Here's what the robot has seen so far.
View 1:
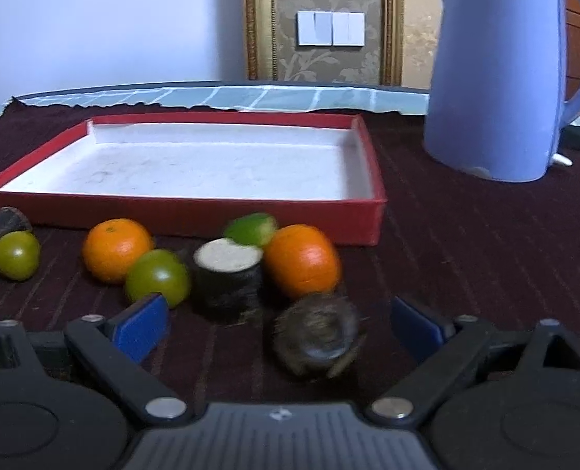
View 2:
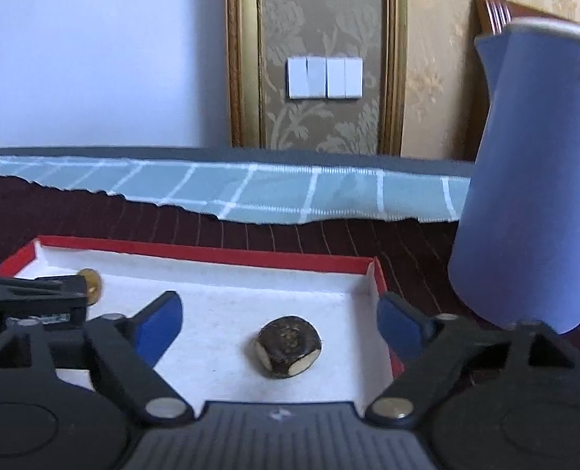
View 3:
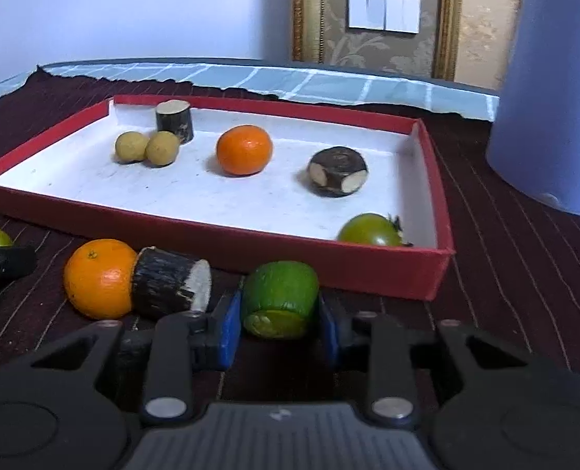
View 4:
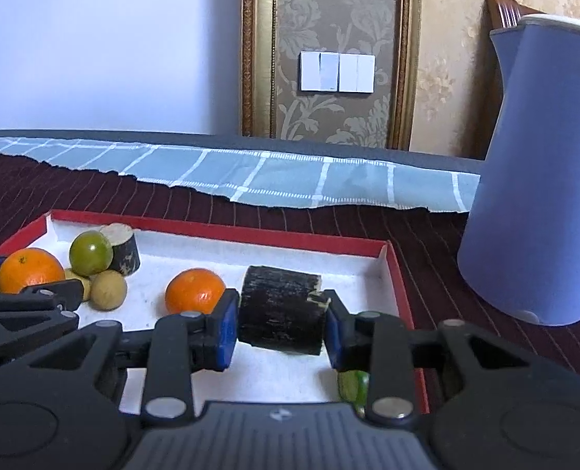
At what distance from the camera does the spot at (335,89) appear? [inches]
about 32.6 inches
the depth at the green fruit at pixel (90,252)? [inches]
about 9.9 inches
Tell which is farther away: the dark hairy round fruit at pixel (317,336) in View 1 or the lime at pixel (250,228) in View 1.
the lime
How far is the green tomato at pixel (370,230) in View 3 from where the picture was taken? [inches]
about 7.4 inches
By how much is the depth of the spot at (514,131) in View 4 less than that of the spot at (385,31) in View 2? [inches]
21.0 inches
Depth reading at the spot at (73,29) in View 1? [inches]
about 34.0 inches
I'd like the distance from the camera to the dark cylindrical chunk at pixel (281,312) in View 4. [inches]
about 5.0 inches
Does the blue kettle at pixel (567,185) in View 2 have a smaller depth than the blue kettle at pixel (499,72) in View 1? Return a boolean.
true
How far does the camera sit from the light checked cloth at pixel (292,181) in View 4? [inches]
about 19.3 inches
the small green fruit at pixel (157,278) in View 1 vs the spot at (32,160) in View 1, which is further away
the spot at (32,160) in View 1
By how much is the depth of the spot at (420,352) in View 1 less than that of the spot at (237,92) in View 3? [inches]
13.9 inches
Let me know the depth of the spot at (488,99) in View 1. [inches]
about 12.2 inches
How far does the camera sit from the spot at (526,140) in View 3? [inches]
about 10.8 inches
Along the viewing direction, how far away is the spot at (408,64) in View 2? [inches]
about 34.4 inches
